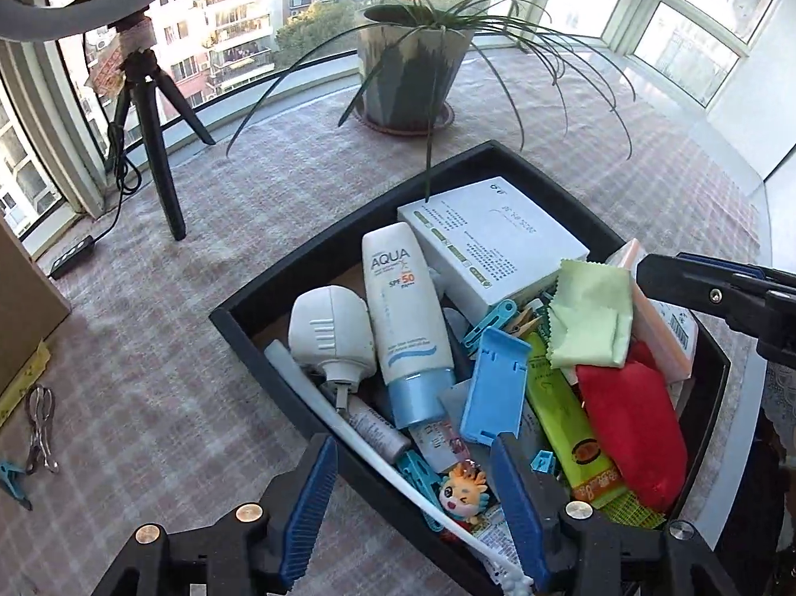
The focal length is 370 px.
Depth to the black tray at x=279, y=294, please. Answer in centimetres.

24.3 centimetres

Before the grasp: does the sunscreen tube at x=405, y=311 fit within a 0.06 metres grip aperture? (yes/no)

yes

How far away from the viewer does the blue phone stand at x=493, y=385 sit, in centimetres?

22.2 centimetres

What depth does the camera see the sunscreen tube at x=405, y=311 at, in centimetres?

22.9 centimetres

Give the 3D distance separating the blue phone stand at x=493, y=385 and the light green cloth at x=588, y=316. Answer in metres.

0.093 metres

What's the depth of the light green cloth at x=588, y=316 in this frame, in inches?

9.7 inches

